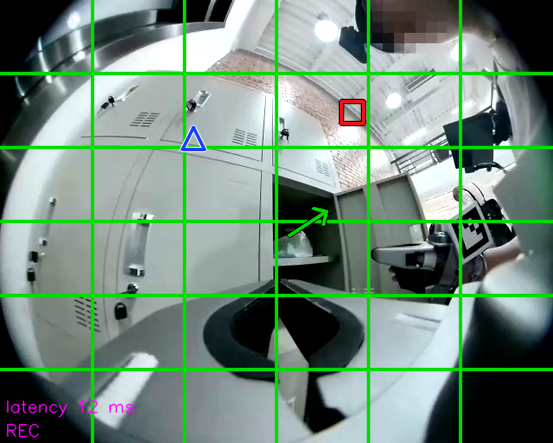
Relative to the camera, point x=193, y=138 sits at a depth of 0.248 m.
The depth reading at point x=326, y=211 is 0.463 m.
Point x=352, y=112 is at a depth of 2.865 m.
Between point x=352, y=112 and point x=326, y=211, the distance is 4.439 m.
